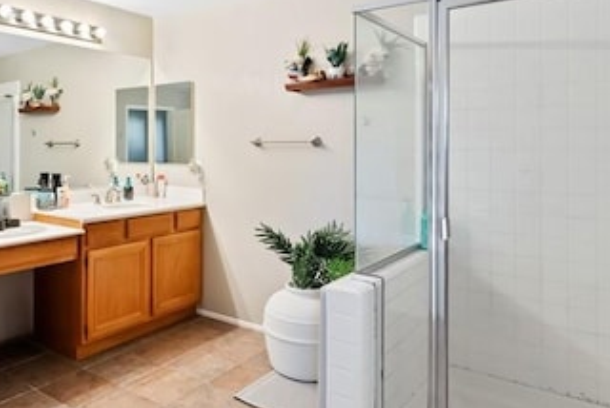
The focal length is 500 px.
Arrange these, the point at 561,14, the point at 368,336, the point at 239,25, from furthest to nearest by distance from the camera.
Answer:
the point at 239,25 > the point at 561,14 > the point at 368,336

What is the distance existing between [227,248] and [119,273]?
33.7 inches

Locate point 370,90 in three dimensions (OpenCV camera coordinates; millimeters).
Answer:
(278, -534, 2431)

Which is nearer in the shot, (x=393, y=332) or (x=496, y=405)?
(x=393, y=332)

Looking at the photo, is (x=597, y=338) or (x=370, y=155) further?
(x=597, y=338)

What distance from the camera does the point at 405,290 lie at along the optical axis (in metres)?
2.32

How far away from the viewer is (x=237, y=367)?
9.86 feet

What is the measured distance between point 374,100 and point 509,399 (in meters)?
1.64

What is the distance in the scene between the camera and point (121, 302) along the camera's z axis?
3.02 meters

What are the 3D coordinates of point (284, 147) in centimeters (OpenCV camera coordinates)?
(-16, -38, 335)

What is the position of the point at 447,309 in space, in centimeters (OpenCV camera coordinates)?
(53, 41, 229)

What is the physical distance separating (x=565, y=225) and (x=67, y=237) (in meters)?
2.59

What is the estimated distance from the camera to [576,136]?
2.84 metres

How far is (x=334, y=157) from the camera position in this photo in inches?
126

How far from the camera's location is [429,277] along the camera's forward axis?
2.23 meters

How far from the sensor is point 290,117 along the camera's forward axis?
10.9 ft

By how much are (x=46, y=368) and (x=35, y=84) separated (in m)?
1.72

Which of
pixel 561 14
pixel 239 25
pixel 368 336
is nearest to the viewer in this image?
pixel 368 336

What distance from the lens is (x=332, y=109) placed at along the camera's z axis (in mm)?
3182

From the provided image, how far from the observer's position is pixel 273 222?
3435 mm

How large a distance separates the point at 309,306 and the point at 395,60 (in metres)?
1.35

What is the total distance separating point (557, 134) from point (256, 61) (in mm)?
1735

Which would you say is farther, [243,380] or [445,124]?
[243,380]
